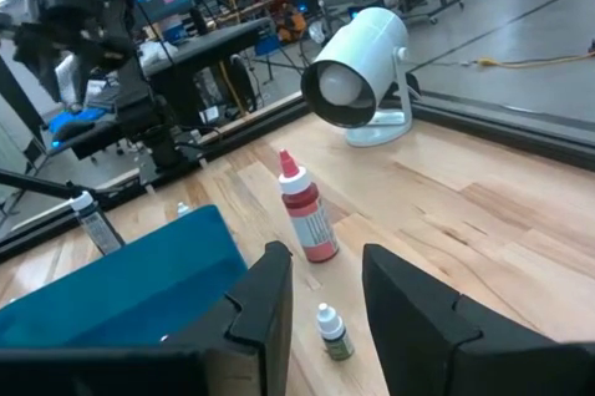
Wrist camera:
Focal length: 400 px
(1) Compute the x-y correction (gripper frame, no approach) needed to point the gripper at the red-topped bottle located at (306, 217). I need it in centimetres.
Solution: Right: 0.5 cm, then down: 10.1 cm.
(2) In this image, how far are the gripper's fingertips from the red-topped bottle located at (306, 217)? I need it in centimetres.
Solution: 26.9 cm.
